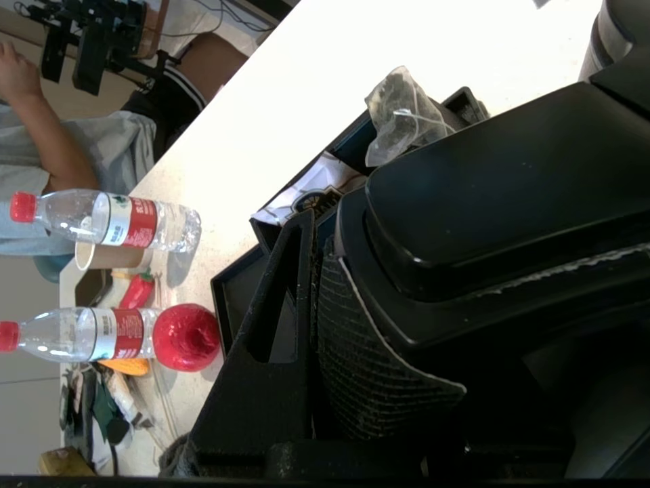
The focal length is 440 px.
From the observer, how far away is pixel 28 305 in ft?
6.052

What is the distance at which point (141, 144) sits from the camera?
1.133 metres

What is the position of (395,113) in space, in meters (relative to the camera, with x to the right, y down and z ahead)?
(0.039, -0.071, 0.243)

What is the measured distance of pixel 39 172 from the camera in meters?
0.925

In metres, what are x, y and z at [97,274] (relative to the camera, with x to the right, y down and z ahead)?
(-0.434, 0.058, 0.832)

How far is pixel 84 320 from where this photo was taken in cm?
50.7

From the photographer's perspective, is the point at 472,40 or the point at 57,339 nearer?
the point at 472,40

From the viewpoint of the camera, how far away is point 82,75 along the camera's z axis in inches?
38.77

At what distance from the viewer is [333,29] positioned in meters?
0.440

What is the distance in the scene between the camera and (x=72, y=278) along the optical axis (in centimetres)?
95.5

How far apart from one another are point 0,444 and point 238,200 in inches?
66.43

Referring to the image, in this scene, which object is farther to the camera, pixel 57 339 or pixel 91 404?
pixel 91 404

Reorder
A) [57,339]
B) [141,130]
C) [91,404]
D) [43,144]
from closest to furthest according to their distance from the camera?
[57,339], [91,404], [43,144], [141,130]

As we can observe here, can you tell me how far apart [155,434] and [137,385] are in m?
0.089

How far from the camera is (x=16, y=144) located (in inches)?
36.97

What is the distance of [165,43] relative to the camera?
44.48 inches

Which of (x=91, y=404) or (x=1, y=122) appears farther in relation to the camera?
(x=1, y=122)

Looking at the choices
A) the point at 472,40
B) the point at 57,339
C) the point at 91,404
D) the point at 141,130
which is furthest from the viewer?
the point at 141,130

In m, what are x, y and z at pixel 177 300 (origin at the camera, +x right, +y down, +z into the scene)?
(-0.208, 0.080, 0.618)

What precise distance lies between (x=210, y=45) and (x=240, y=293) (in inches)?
37.47

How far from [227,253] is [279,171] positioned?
0.128m

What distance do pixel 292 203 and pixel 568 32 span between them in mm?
217

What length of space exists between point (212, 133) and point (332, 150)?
0.341 metres
